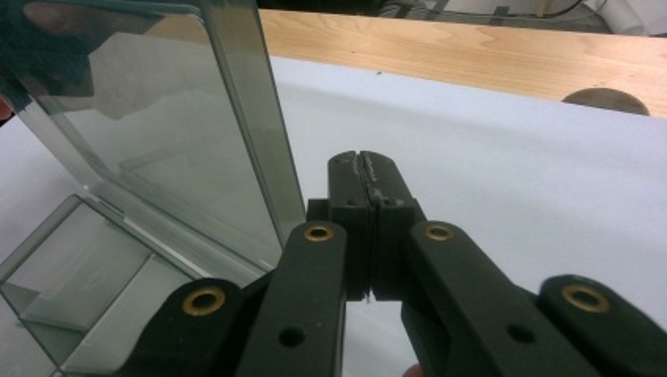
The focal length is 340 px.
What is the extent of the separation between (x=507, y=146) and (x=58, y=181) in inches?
14.38

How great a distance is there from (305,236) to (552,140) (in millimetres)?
185

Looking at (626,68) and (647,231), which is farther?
(626,68)

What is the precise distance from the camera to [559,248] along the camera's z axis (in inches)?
6.42

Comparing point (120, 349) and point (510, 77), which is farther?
point (510, 77)

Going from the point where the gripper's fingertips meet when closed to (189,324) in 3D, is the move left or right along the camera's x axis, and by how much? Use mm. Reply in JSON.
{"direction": "left", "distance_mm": 32}

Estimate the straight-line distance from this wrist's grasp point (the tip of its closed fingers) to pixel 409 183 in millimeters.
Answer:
103

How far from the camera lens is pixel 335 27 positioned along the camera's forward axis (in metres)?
0.361

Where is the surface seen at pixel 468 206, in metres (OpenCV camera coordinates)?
(0.075, 0.009, 0.188)

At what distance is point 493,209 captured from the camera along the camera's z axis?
183mm

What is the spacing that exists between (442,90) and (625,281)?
15.4 cm

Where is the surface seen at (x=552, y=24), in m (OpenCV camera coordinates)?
(0.785, -0.588, 1.203)

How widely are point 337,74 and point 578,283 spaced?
0.251 metres

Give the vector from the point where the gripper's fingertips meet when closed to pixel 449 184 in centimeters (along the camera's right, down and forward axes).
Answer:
(5.9, -1.1, 8.7)

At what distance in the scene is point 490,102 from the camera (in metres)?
0.225

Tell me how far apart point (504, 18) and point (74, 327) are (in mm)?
1564

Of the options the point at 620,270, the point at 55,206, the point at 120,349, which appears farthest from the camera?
the point at 55,206

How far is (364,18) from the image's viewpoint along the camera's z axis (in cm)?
35.7

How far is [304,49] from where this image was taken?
1.168 ft

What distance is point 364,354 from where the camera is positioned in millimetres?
165

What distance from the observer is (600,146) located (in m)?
0.187

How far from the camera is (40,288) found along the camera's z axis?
0.718 ft

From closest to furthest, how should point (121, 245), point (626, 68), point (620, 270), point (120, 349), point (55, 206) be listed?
1. point (620, 270)
2. point (120, 349)
3. point (121, 245)
4. point (626, 68)
5. point (55, 206)

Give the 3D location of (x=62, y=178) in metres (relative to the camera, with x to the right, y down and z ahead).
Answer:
(-0.244, -0.010, 0.306)

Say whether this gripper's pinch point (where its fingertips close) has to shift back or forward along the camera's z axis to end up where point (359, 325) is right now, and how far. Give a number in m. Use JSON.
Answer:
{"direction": "forward", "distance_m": 0.060}

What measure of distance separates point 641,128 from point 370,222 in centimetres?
19.5

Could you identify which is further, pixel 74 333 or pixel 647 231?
pixel 74 333
